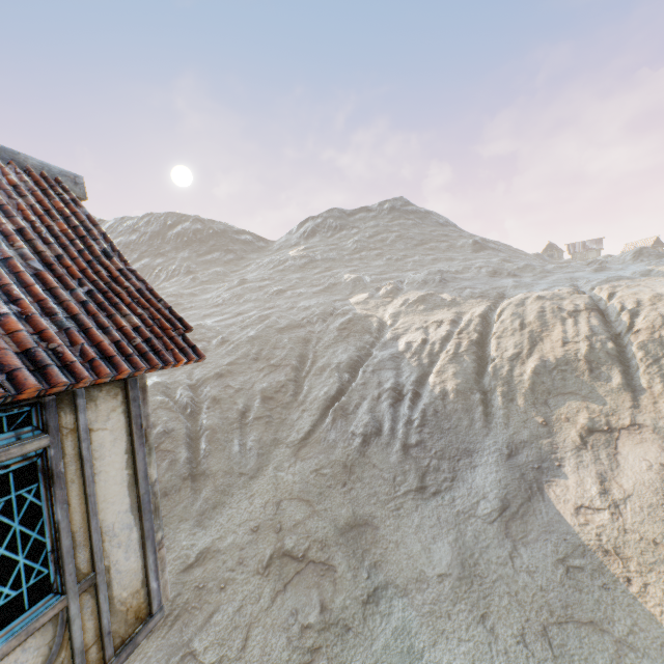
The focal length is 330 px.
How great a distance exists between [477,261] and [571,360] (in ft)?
143

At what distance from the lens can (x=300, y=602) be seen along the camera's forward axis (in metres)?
14.1

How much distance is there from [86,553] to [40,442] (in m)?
1.23

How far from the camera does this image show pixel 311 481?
67.2ft

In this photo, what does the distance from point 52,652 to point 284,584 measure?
1474cm

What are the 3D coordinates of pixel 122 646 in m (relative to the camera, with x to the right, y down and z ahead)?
(-2.17, 3.27, 3.45)

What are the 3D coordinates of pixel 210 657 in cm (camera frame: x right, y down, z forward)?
(-464, 1238, 1263)

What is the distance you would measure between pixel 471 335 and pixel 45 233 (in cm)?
3269

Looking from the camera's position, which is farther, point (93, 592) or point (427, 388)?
point (427, 388)

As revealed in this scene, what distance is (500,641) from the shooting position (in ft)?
39.2

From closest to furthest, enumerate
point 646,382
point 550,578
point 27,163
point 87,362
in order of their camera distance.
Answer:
1. point 87,362
2. point 27,163
3. point 550,578
4. point 646,382

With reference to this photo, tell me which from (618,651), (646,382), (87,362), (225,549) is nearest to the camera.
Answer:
(87,362)

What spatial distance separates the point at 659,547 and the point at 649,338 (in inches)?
626

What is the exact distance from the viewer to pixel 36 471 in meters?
2.85

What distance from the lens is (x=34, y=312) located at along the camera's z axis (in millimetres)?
3000

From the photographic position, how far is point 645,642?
36.1ft

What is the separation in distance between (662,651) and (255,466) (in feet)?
64.3

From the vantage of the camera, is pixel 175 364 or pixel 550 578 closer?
pixel 175 364

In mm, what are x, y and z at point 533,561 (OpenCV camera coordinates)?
(8642, 9842, 14219)

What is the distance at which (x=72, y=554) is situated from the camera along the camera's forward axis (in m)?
3.03

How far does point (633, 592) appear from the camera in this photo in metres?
12.4

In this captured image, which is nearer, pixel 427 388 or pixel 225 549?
pixel 225 549

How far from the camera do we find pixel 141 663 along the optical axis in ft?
41.9
